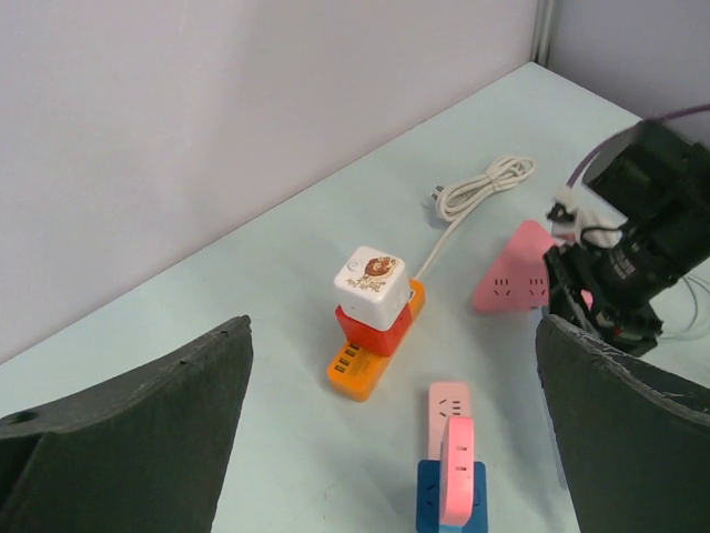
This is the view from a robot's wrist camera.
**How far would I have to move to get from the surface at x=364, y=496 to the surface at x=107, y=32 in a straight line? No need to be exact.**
around 53 cm

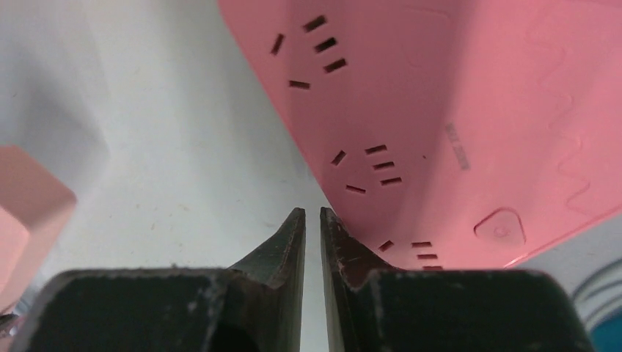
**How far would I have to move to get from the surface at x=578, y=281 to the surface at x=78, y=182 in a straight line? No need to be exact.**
around 29 cm

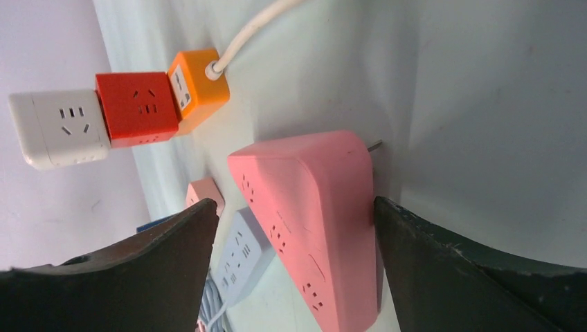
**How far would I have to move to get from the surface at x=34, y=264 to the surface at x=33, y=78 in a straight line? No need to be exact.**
around 47 cm

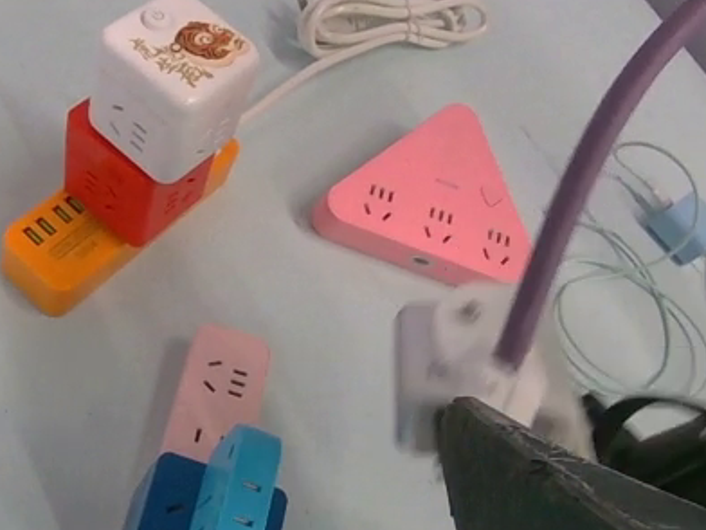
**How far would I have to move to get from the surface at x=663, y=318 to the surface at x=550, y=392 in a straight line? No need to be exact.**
around 43 cm

